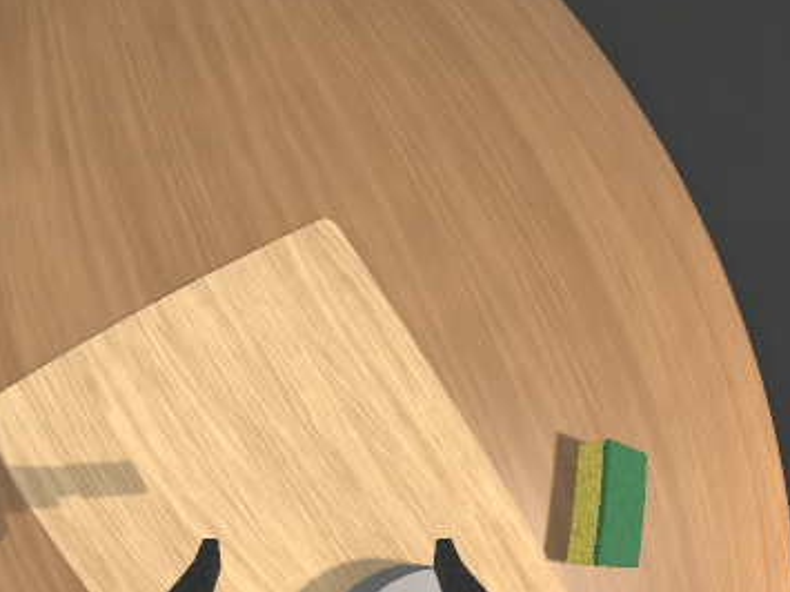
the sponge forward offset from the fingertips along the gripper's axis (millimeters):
126
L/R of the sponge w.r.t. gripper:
right
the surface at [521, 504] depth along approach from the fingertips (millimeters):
134
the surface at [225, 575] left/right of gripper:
left
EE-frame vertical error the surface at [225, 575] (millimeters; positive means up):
-44
